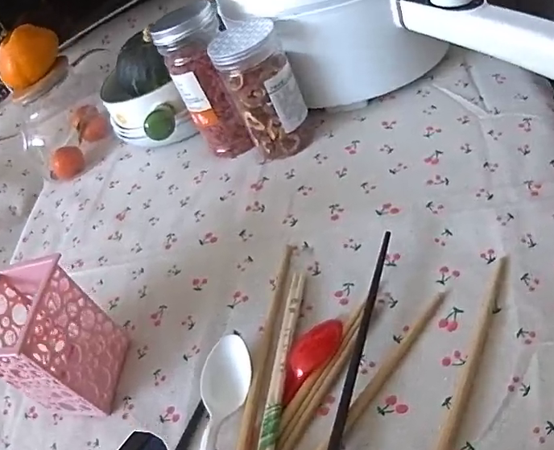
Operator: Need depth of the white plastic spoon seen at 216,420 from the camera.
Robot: 286 mm
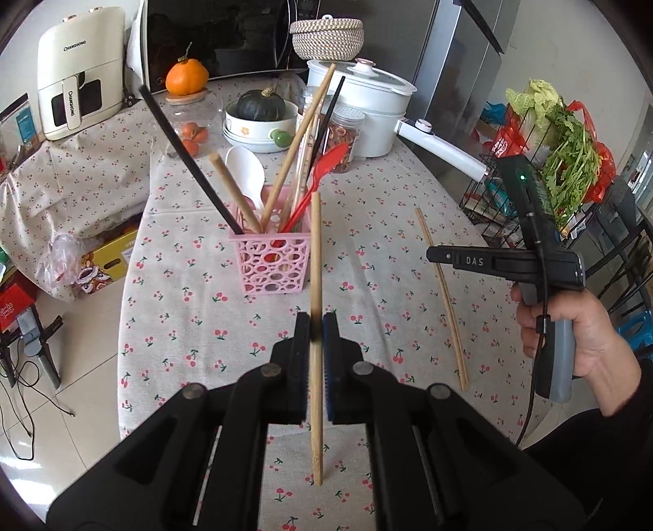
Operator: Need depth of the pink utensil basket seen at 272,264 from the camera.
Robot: 239 mm
